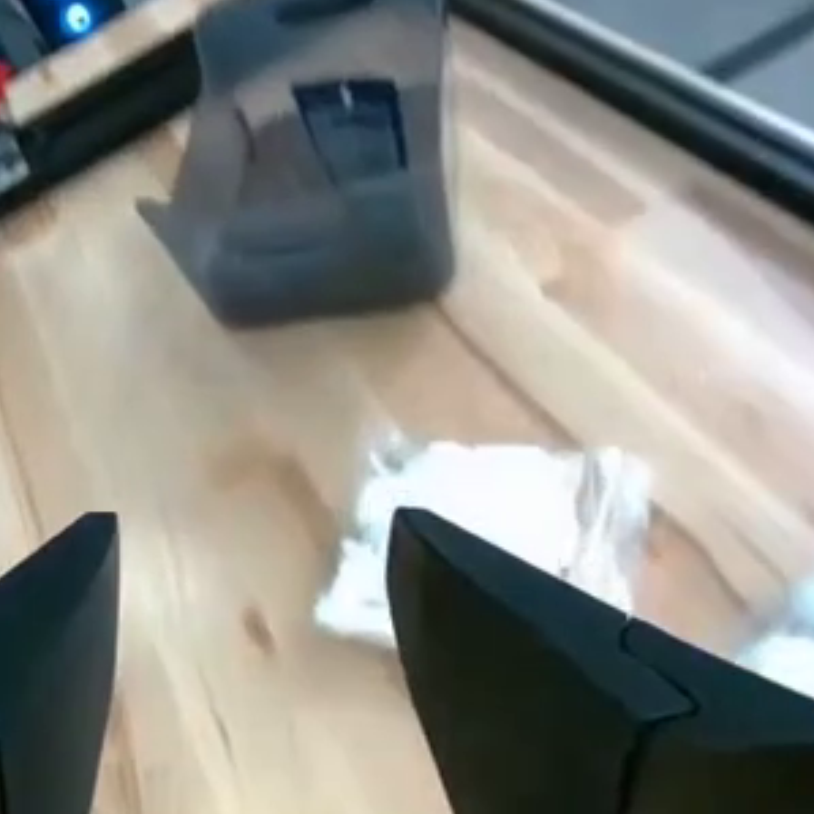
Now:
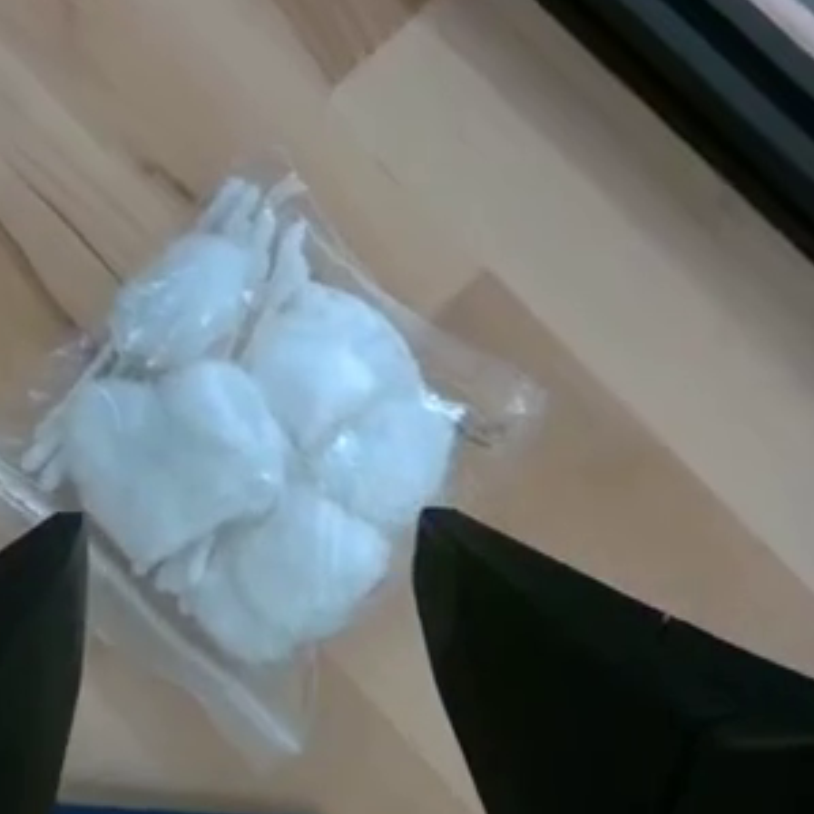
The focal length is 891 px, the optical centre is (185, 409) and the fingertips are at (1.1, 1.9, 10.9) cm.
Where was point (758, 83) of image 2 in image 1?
out of view
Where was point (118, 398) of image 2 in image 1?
[799, 649]
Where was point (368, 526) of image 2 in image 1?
out of view
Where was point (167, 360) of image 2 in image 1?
out of view
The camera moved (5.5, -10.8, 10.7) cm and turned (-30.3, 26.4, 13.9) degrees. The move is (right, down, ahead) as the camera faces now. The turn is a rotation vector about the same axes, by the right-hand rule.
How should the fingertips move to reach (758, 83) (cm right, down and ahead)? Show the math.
In image 1: out of view, so can't triangulate
Depth by eye: about 18.9 cm
Right of the camera: about 12.3 cm
Down from the camera: about -7.0 cm
From the fingertips = (right, down, depth) - fingertips = (12.3, -7.0, 18.9) - (1.1, 1.9, 10.9) = (11.2, -8.9, 8.0) cm
Between the fingers? no
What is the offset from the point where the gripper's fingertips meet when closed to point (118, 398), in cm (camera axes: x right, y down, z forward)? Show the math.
In image 1: (799, 649)
Lens distortion: small
Without the rotation = (799, 649) rotated by (30.3, -26.4, -13.9) degrees = (298, 74)
Shift in y = 74 - 398 = -324 px
Pixels from centre = 74 - 409 = -335 px
Depth = (focal length * move down - pixels from centre * move ahead) / shift = (891 * (-10.8) - (-335) * 10.7) / (-324) = (-9622.8 - (-3584.5)) / (-324) = -6038.3 / (-324) = 18.6 cm
Right of the camera = (x - centre x) * depth / focal length = (118 - 185) * 18.6 / 891 = -1.4 cm
Down from the camera = (y - centre y) * depth / focal length = (398 - 409) * 18.6 / 891 = -0.2 cm
From the fingertips = (right, down, depth) - fingertips = (-1.4, -0.2, 18.6) - (1.1, 1.9, 10.9) = (-2.5, -2.1, 7.7) cm
Between the fingers? no
